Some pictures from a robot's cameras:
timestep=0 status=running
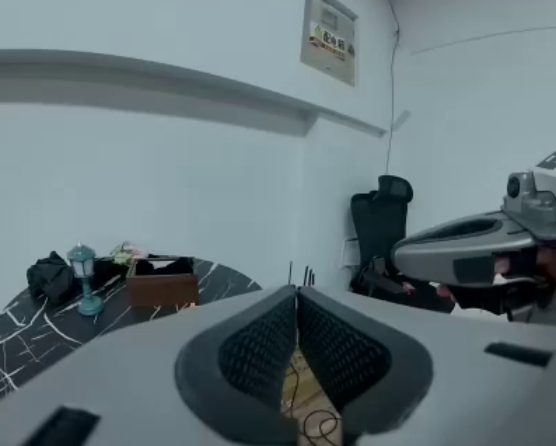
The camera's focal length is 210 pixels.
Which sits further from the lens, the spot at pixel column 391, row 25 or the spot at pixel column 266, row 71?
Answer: Probably the spot at pixel column 391, row 25.
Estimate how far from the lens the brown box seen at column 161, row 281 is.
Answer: Looks like 55.3 cm.
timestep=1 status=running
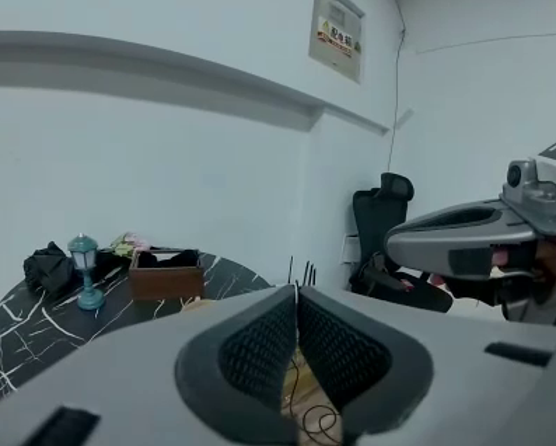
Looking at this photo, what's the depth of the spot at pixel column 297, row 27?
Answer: That's 72.8 cm.
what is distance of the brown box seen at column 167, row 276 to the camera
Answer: Somewhere near 54.2 cm.
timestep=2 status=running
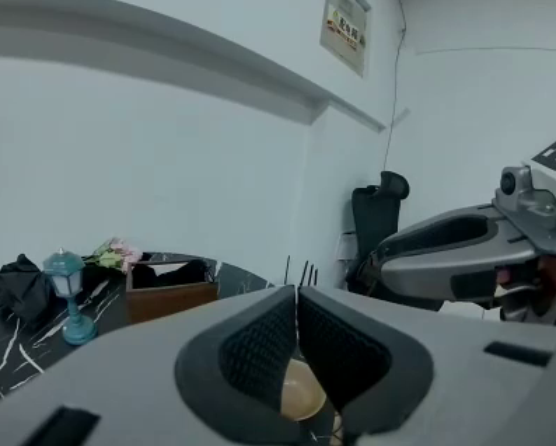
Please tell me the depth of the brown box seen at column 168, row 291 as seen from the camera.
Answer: The depth is 42.7 cm.
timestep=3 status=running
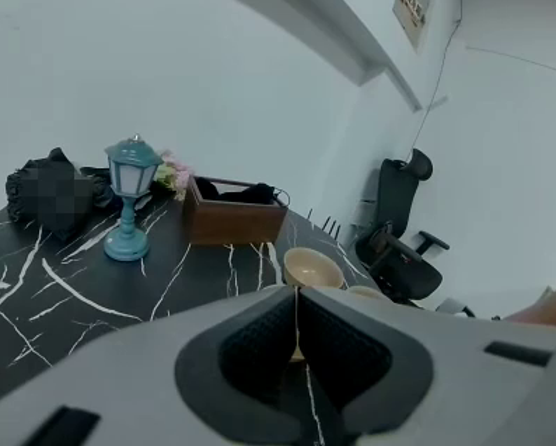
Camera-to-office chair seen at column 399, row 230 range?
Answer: Around 136.9 cm.
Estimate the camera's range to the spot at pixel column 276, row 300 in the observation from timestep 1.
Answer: 9.7 cm, roughly.
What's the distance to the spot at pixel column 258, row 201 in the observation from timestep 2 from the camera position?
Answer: The spot at pixel column 258, row 201 in the observation from timestep 2 sits about 97.8 cm away.
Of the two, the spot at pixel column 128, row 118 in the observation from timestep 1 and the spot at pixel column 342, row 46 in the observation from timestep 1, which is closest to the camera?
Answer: The spot at pixel column 128, row 118 in the observation from timestep 1 is closest.
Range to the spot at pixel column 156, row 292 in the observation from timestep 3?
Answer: I'd estimate 28.4 cm.
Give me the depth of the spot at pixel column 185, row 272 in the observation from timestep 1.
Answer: I'd say 56.0 cm.
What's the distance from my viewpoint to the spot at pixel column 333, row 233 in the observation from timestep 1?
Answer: It's about 130.7 cm away.
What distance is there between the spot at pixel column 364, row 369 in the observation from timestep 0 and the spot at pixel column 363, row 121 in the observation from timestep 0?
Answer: approx 136.4 cm
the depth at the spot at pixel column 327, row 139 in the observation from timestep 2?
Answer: About 101.3 cm.
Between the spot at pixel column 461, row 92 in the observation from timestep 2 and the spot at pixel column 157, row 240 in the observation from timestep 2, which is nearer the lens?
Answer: That would be the spot at pixel column 157, row 240 in the observation from timestep 2.
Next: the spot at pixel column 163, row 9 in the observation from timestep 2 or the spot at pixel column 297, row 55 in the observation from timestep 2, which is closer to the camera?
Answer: The spot at pixel column 163, row 9 in the observation from timestep 2 is closest.
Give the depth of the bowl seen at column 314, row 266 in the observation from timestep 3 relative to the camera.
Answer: Maybe 43.1 cm.
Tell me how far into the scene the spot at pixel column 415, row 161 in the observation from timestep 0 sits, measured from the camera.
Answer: 121.3 cm, roughly.
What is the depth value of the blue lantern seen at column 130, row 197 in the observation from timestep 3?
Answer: Depth: 26.8 cm.
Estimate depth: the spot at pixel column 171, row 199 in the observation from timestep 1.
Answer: Approximately 83.9 cm.
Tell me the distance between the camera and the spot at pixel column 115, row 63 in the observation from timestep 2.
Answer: Looks like 44.9 cm.
